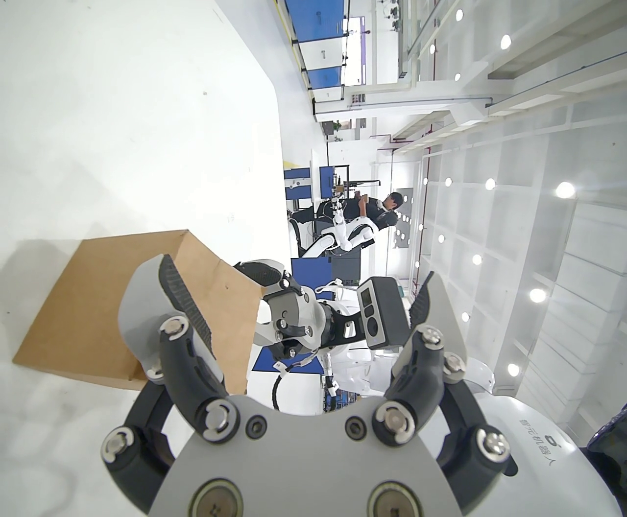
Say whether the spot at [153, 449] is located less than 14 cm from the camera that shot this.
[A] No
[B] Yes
[B]
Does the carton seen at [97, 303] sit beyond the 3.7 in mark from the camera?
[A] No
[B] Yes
[B]
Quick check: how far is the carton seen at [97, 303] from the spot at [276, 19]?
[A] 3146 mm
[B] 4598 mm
[B]
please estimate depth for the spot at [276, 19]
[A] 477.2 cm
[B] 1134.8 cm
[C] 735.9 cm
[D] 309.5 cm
[D]
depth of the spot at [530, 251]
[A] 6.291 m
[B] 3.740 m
[B]
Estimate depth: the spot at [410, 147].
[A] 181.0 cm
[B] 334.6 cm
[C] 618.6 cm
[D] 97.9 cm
[C]
